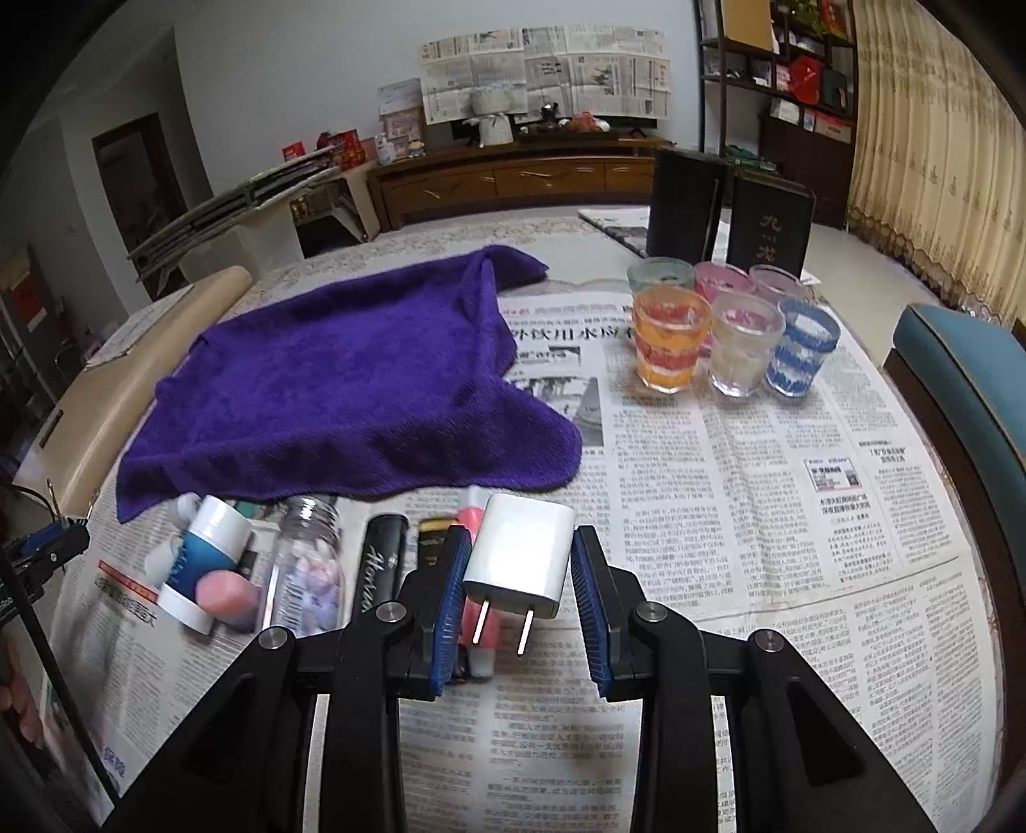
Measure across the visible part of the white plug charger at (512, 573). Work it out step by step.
Physical size ≈ 2.6 cm
Edge pixels: (468, 564), (563, 584)
Size in pixels = √((563 - 468)² + (584 - 564)²) = 97 px
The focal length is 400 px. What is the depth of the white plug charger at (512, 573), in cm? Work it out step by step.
Distance from the camera = focal length × physical size / size in pixels = 400 × 2.6 / 97 = 10.7 cm
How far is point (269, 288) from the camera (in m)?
0.483
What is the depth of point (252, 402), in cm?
27.6
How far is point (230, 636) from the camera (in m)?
0.151
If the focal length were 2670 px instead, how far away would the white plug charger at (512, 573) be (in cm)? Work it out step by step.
Distance from the camera = focal length × physical size / size in pixels = 2670 × 2.6 / 97 = 71.6 cm
